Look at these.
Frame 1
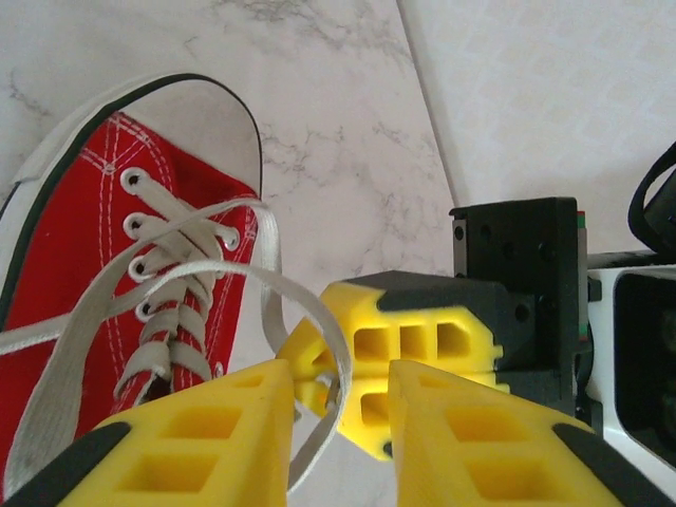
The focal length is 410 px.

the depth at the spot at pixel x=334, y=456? 257 mm.
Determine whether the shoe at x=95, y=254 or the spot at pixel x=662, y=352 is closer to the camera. The spot at pixel x=662, y=352.
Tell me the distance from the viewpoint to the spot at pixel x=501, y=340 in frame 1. 123 mm.
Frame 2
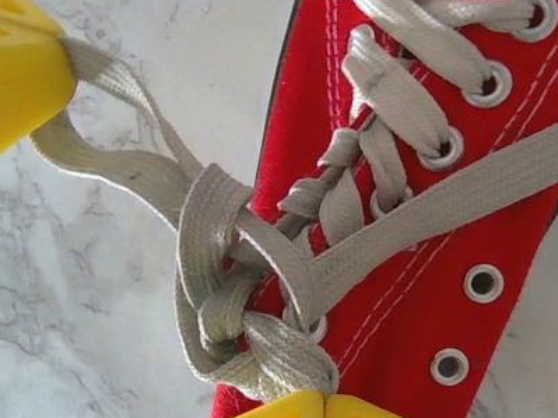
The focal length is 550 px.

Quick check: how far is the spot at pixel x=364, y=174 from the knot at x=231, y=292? 36 mm.
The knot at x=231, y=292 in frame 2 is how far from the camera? 105 mm.
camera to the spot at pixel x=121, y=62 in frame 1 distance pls 193 mm.
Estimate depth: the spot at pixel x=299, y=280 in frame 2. 99 mm.
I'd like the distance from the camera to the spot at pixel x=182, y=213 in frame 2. 102 mm.
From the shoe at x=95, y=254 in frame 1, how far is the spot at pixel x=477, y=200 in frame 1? 585 mm.
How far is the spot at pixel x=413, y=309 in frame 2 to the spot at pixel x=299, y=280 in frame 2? 29 mm.
